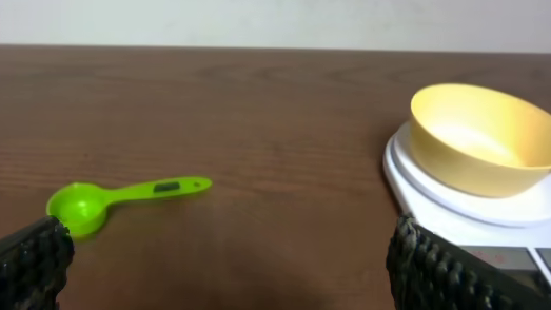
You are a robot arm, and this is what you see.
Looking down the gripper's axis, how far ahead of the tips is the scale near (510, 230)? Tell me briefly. Around 12.9 cm to go.
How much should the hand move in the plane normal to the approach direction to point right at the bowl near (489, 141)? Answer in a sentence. The sideways and vertical offset from the gripper's axis to the bowl near (489, 141) is 24.3 cm to the right and 8.7 cm down.
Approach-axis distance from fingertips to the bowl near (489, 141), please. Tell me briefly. 21.0 cm in the pointing direction.
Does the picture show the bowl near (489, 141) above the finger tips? Yes.
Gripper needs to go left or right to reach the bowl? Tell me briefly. Right, as far as I can tell.
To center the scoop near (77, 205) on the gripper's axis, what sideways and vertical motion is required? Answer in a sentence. The in-plane displacement from the gripper axis to the scoop near (77, 205) amounts to 13.2 cm to the left and 11.9 cm down.
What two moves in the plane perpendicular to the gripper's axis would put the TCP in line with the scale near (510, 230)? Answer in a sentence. The in-plane displacement from the gripper axis to the scale near (510, 230) amounts to 21.6 cm to the right and 12.1 cm down.
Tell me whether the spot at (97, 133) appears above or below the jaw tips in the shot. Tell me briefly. The spot at (97, 133) appears above the jaw tips in the shot.
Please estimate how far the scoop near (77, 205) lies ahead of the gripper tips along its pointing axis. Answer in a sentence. It's 15.7 cm.
